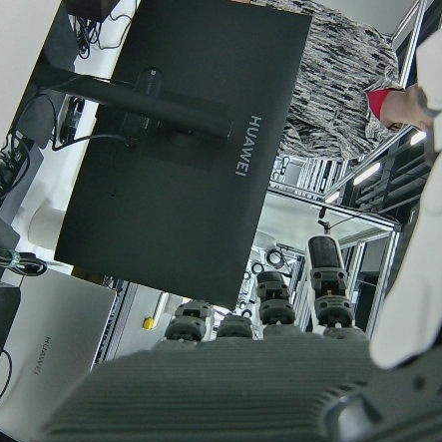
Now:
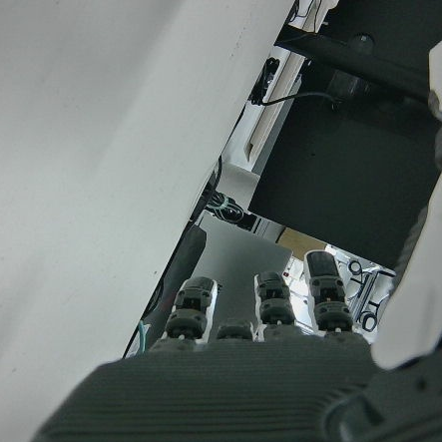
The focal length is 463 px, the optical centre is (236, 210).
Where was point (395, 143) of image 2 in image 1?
[189, 173]
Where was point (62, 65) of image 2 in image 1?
out of view
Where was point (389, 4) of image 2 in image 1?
[174, 37]
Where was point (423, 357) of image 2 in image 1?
on the gripper
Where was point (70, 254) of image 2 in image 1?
out of view
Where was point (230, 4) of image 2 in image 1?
out of view
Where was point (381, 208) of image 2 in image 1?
[181, 239]
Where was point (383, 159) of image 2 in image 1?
[179, 191]
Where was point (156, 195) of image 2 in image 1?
out of view
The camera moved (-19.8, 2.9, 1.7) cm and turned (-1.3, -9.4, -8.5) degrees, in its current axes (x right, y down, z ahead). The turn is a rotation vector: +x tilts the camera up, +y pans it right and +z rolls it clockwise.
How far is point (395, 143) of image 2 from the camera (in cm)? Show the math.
Match in image 1: (189, 173)
Lens distortion: small
With the camera's turn undone = (189, 173) rotated by (1.3, 9.4, 8.5) degrees = (272, 162)
Disparity in x = 272 - 395 = -123 px
Pixels from centre = 272 - 236 = 36 px
Depth = (focal length · move right - pixels from centre · move ahead) / disparity = (463 · (-19.8) - 36 · 1.7) / (-123) = (-9167.4 - 61.2) / (-123) = -9228.6 / (-123) = 75.0 cm
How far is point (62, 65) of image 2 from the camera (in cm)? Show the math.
Match in image 1: out of view, so can't triangulate
Depth by eye ≈ 24.4 cm
